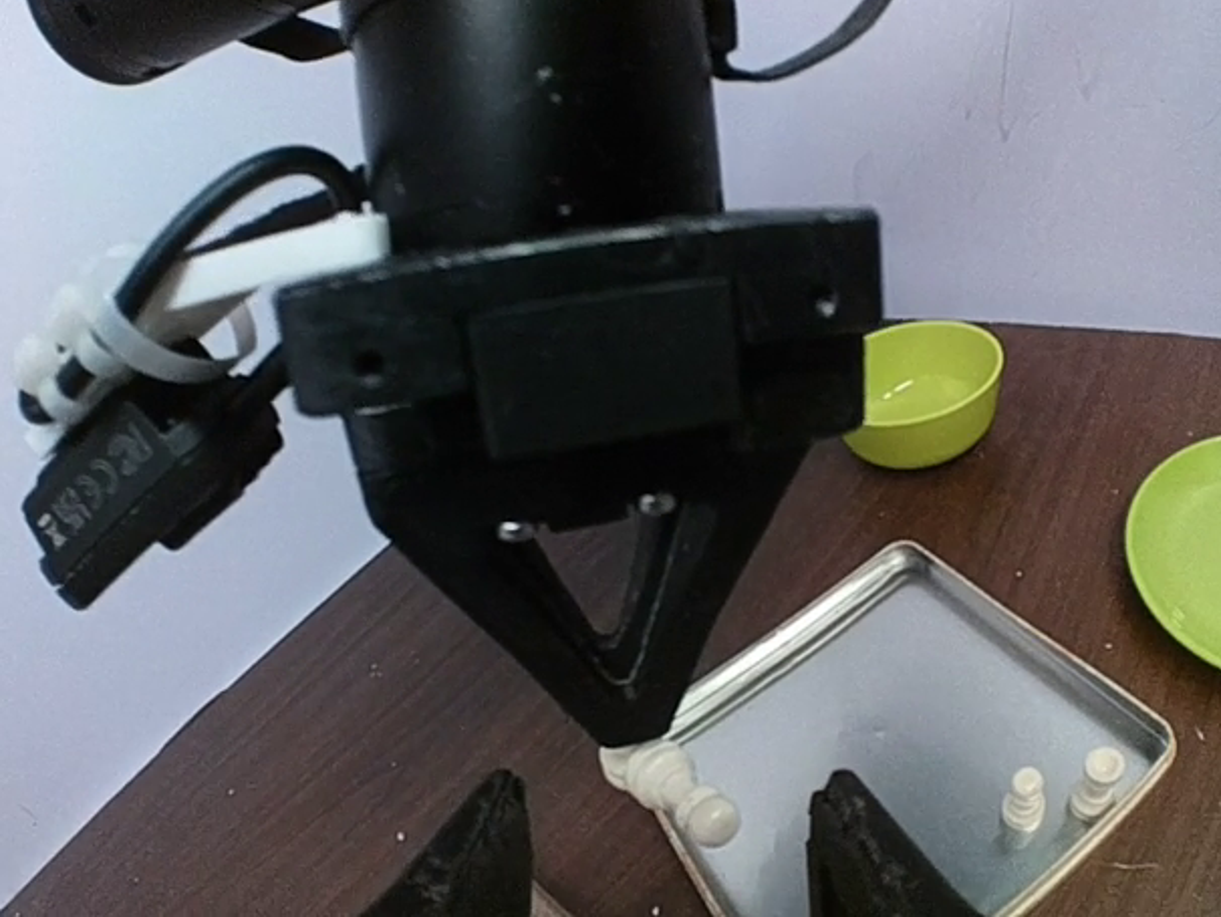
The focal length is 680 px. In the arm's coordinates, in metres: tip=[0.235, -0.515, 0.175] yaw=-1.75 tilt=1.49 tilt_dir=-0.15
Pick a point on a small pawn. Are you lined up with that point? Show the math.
Small pawn: pixel (1103, 766)
Going straight down, the gripper lands at: (670, 805)
Offset right in the image: about 0.101 m
Offset up in the image: about 0.046 m
Image right, in the arm's axes = (cos(yaw), sin(yaw)) = (cos(-1.75), sin(-1.75)) = (-0.178, -0.984)
Image up, in the arm's axes = (-sin(yaw), cos(yaw)) = (0.984, -0.178)
Move = offset right * image right + offset up * image up = 0.101 * (-0.178, -0.984) + 0.046 * (0.984, -0.178) = (0.027, -0.108) m
New position = tip + move = (0.235, -0.515) + (0.027, -0.108) = (0.262, -0.623) m
Distance to move = sqrt(0.027^2 + (-0.108)^2) = 0.111 m
Lined up (within 0.02 m)? 0.111 >= 0.02, so no
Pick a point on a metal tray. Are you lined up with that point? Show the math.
Metal tray: pixel (907, 680)
Going straight down, the gripper lands at: (670, 805)
Offset right in the image: about 0.050 m
Offset up in the image: about 0.132 m
Image right, in the arm's axes = (cos(yaw), sin(yaw)) = (cos(-1.75), sin(-1.75)) = (-0.178, -0.984)
Image up, in the arm's axes = (-sin(yaw), cos(yaw)) = (0.984, -0.178)
Move = offset right * image right + offset up * image up = 0.050 * (-0.178, -0.984) + 0.132 * (0.984, -0.178) = (0.121, -0.073) m
New position = tip + move = (0.235, -0.515) + (0.121, -0.073) = (0.356, -0.588) m
Distance to move = sqrt(0.121^2 + (-0.073)^2) = 0.141 m
Lined up (within 0.02 m)? 0.141 >= 0.02, so no
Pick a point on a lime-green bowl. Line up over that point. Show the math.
Lime-green bowl: pixel (933, 373)
Going straight down, the gripper lands at: (670, 805)
Offset right in the image: about 0.133 m
Offset up in the image: about 0.329 m
Image right, in the arm's axes = (cos(yaw), sin(yaw)) = (cos(-1.75), sin(-1.75)) = (-0.178, -0.984)
Image up, in the arm's axes = (-sin(yaw), cos(yaw)) = (0.984, -0.178)
Move = offset right * image right + offset up * image up = 0.133 * (-0.178, -0.984) + 0.329 * (0.984, -0.178) = (0.300, -0.189) m
New position = tip + move = (0.235, -0.515) + (0.300, -0.189) = (0.535, -0.704) m
Distance to move = sqrt(0.300^2 + (-0.189)^2) = 0.355 m
Lined up before moving (within 0.02 m)? 0.355 >= 0.02, so no
